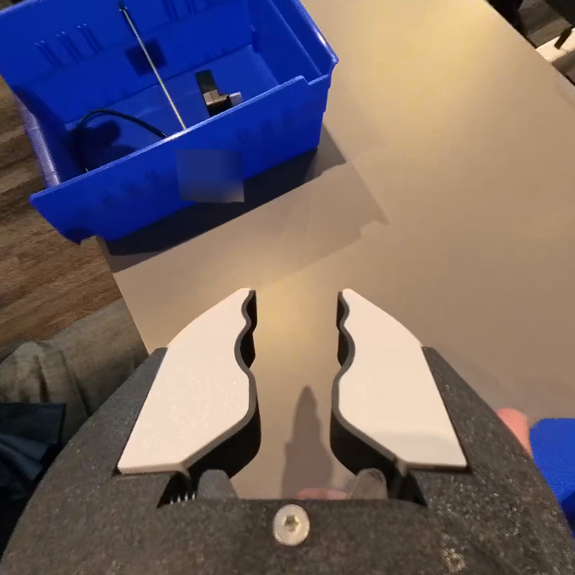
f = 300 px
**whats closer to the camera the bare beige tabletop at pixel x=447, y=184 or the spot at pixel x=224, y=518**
The spot at pixel x=224, y=518

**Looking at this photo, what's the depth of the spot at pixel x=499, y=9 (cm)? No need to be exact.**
50 cm

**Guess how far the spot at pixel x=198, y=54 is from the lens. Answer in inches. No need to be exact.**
16 in

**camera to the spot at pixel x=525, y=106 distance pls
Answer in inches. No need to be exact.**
14 in

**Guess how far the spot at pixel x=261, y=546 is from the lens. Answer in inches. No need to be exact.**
2 in

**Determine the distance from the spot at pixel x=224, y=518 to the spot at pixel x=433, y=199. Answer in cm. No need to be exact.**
37 cm

